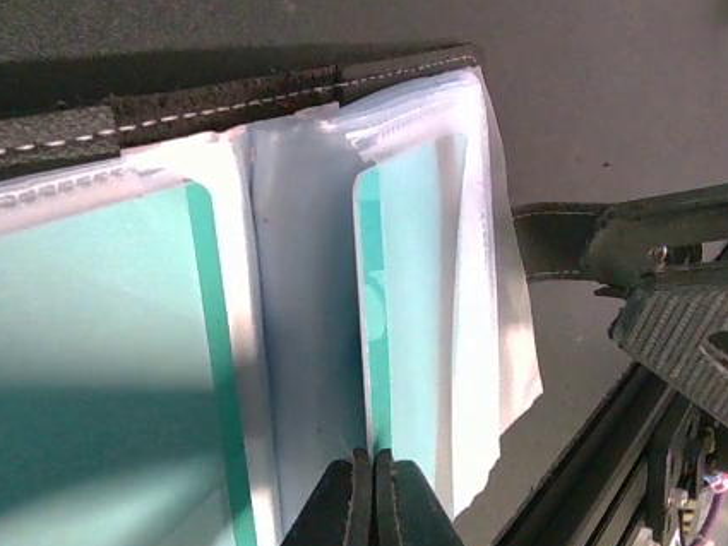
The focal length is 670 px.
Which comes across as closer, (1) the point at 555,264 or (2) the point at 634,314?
(2) the point at 634,314

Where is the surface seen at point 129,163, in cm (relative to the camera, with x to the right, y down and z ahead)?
(-2.8, -1.3, 8.0)

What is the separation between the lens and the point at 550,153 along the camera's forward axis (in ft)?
0.637

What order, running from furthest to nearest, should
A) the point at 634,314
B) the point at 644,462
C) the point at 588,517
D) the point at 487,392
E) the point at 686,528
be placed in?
1. the point at 686,528
2. the point at 644,462
3. the point at 588,517
4. the point at 487,392
5. the point at 634,314

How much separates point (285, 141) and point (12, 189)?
0.036 m

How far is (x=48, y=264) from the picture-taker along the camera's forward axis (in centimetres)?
7.0

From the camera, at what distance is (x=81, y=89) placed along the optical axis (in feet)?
0.265

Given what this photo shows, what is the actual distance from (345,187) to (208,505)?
49mm

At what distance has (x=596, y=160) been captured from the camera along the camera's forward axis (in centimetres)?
22.5

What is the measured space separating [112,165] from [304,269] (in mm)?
31

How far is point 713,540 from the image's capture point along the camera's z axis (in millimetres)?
533

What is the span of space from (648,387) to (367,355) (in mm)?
267

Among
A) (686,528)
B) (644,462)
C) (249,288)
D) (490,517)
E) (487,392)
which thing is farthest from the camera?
(686,528)

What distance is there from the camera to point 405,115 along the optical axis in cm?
10.7

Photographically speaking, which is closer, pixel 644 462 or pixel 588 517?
pixel 588 517

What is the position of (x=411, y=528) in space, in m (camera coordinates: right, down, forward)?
(0.005, 0.026, 0.070)

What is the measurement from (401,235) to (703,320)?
0.062m

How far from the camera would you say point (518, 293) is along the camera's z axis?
0.165 meters

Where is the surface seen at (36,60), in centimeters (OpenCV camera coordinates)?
(-3.8, -2.4, 7.6)

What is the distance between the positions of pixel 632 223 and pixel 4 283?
4.83 inches

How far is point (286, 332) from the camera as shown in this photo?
10.0 centimetres

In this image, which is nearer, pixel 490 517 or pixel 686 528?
pixel 490 517

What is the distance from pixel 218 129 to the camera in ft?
0.310
